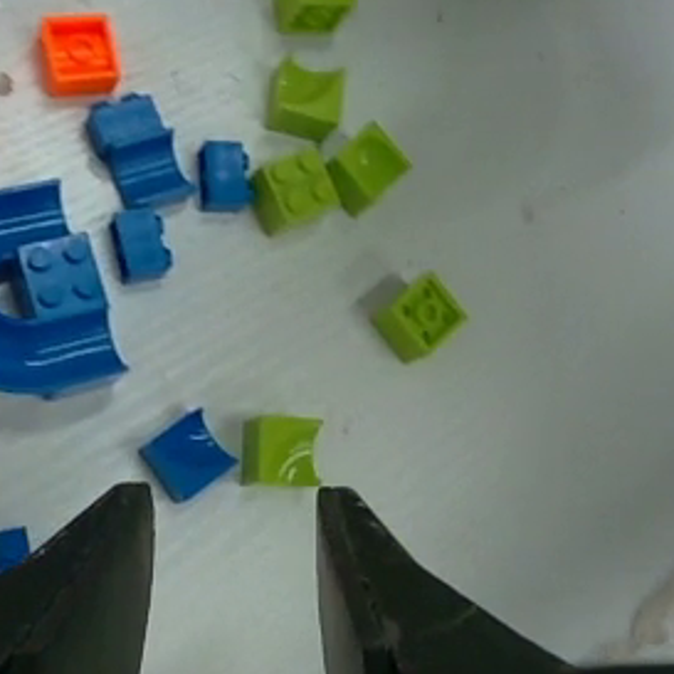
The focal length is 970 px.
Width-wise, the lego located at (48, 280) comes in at 1.6 cm.
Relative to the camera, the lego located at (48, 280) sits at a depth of 20.3 cm.
